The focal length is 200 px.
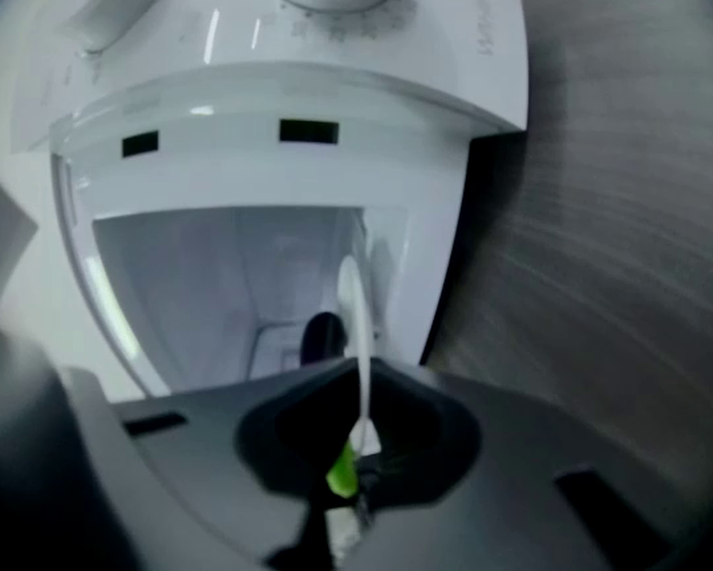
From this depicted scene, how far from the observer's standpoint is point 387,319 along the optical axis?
0.137 metres

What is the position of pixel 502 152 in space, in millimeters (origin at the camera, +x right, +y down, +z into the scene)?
(82, -73, 81)

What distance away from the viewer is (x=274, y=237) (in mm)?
327

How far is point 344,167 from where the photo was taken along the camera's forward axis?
0.077 metres

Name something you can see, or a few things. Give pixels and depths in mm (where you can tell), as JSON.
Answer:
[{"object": "eggplant", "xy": [323, 336]}, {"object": "grey worktop", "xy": [627, 259]}, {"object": "microwave", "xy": [335, 100], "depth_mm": 52}, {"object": "plate", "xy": [357, 318]}]

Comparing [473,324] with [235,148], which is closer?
[235,148]

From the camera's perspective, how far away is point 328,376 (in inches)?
3.34

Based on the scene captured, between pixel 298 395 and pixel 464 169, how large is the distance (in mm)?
132

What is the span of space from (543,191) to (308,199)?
0.110 m

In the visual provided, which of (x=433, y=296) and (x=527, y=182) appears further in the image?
(x=433, y=296)

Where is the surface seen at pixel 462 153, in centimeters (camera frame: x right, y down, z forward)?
(5.6, -6.9, 8.4)

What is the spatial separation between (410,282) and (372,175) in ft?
0.221

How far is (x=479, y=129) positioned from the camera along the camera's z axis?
65 millimetres

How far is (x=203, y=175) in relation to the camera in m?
0.064

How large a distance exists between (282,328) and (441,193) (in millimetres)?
409

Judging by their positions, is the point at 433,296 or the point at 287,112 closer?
the point at 287,112

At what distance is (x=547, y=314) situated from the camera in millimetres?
72

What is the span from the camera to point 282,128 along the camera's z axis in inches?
2.43
